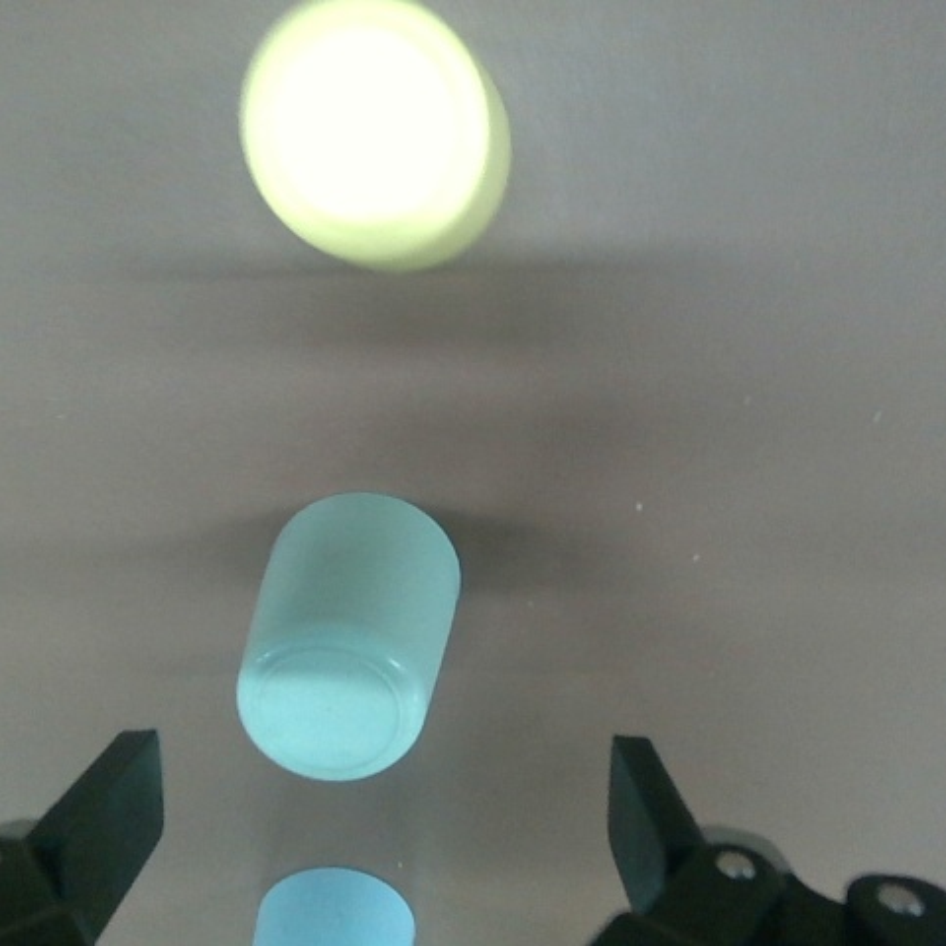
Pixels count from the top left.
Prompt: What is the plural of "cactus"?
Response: The plural of "cactus" is "cacti" or "cactuses".

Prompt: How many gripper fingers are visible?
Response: Two gripper fingers are visible.

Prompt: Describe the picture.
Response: A pale yellow, a teal and a partly visible blue cup-like object are lined up on a plain grey surface, with black gripper fingers at the bottom corners.

Prompt: Horizontal and vertical move so the jaws point at the yellow cup at (373, 129)? Give it in millimeters.
Response: left by 5 mm / up by 135 mm

Prompt: Determine the axial distance between the fingertips and the yellow cup at (373, 129). Give it in millimeters.
Response: approximately 18 mm

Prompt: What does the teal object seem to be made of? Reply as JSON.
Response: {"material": "plastic"}

